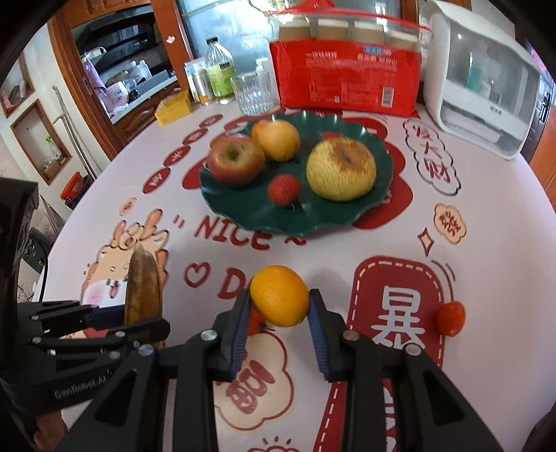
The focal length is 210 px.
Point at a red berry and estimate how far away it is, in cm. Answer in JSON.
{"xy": [283, 189], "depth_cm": 20.4}
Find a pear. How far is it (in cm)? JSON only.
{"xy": [342, 169], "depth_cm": 17.7}
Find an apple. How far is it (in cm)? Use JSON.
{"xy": [236, 160], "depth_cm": 21.8}
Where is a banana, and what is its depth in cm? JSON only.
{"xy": [142, 288], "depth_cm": 13.6}
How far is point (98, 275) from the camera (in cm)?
22.3
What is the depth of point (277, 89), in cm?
36.2
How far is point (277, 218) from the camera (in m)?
0.209
